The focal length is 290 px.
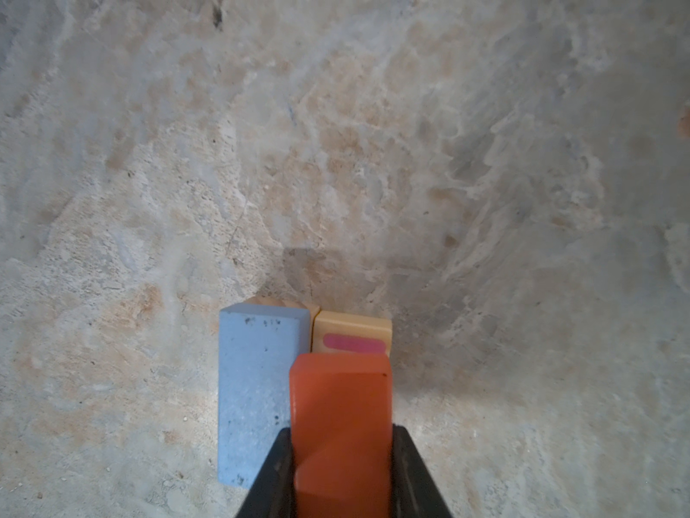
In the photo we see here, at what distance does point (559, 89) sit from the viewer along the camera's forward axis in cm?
10.9

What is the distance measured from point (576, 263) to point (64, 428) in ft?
0.81

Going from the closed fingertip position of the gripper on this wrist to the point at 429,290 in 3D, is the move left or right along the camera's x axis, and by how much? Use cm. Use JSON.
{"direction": "right", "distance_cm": 3.5}

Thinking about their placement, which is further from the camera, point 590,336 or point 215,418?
point 215,418

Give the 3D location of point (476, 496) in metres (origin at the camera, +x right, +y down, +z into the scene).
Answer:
(0.057, 0.096, 0.120)

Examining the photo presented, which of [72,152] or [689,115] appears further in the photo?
[72,152]

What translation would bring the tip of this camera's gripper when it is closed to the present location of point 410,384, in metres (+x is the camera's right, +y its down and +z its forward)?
(0.029, -0.006, 0.030)

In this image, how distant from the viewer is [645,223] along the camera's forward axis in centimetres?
10.7

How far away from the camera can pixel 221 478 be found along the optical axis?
0.335ft

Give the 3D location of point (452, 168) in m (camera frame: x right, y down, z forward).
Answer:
(0.041, -0.032, 0.114)

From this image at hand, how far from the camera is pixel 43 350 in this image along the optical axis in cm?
14.2

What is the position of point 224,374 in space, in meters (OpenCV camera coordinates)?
(-0.042, 0.038, 0.100)

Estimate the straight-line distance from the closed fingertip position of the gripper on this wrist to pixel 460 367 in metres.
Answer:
0.06

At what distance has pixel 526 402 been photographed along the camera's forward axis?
0.12m

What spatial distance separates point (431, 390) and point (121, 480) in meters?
0.16

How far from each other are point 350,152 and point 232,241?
0.06m

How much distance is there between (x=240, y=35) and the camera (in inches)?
4.77

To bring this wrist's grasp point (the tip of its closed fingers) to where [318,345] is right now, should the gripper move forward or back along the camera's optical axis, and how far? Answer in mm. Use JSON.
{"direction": "forward", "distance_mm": 19}

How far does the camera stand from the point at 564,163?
0.11 m

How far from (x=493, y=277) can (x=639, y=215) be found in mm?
54

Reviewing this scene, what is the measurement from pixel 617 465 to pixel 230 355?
15.8 centimetres

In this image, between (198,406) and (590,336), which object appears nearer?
(590,336)

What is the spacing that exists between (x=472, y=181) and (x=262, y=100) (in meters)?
0.09

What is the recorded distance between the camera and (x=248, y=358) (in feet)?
0.32

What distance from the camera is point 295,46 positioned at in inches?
4.68
